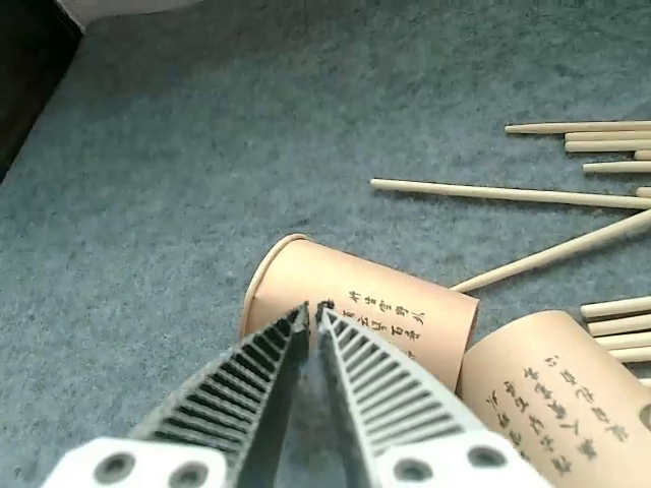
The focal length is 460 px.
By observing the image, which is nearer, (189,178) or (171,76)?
(189,178)

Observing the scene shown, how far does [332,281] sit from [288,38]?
0.282 metres

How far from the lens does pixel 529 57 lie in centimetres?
28.3

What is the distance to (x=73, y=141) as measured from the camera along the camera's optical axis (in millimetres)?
452

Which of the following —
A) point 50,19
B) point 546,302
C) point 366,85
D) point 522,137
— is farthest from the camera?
point 50,19

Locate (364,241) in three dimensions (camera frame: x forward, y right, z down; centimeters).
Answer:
(26.9, 2.3, -0.1)

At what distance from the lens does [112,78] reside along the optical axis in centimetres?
48.2

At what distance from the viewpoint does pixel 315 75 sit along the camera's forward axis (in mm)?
356

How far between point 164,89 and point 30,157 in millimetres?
166

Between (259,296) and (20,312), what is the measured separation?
273mm

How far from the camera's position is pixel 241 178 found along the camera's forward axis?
1.101 ft

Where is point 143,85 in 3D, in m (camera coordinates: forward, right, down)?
(0.450, -0.177, -0.154)

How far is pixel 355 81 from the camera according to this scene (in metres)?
0.335

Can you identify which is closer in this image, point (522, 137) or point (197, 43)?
point (522, 137)

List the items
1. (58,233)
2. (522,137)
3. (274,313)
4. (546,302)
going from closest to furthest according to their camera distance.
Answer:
(274,313) → (546,302) → (522,137) → (58,233)

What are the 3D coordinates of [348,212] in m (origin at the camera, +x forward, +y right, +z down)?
(0.284, 0.014, -0.019)

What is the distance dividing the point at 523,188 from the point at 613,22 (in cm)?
12.3

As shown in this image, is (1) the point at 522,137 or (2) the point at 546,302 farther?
(1) the point at 522,137

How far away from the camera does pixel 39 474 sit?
0.280 metres

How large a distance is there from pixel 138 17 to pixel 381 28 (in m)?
0.322

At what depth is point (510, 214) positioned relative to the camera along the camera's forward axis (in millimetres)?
242

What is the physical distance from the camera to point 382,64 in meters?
0.331

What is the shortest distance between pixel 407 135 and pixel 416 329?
0.525 feet
